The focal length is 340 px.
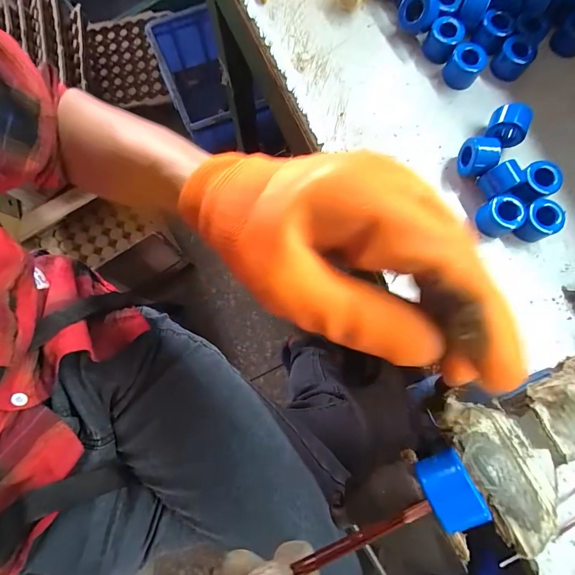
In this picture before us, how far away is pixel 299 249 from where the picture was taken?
0.461ft

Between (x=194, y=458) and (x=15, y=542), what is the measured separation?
0.560 feet

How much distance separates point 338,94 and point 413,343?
0.231 meters

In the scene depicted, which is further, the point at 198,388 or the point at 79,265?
the point at 79,265

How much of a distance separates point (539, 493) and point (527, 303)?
14.7 cm

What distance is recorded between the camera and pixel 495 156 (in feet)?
0.808

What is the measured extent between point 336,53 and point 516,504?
326 mm

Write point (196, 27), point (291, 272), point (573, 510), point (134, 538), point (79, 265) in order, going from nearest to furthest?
point (291, 272) → point (573, 510) → point (134, 538) → point (79, 265) → point (196, 27)

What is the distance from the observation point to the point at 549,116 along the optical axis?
28.3cm

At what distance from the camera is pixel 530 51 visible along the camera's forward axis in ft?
0.901

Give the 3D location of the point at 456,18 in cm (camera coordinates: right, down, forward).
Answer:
(14.1, -22.4, 28.0)

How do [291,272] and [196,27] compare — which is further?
[196,27]

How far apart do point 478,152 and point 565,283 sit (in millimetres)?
119

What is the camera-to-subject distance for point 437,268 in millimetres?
119

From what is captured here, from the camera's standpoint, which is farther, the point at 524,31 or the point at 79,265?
the point at 79,265

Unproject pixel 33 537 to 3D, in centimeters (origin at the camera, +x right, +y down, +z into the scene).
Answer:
(-23.8, 23.5, 31.5)

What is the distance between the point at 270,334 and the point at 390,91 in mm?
744

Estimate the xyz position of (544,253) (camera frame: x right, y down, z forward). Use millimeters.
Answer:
(196, -26, 257)

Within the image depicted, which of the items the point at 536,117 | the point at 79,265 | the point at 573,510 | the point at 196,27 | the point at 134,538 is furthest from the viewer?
the point at 196,27

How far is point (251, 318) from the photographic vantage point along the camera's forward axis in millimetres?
960

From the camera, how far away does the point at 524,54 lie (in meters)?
0.276

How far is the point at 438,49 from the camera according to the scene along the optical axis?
28.3 cm

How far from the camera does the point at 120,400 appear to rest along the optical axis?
34.9 centimetres
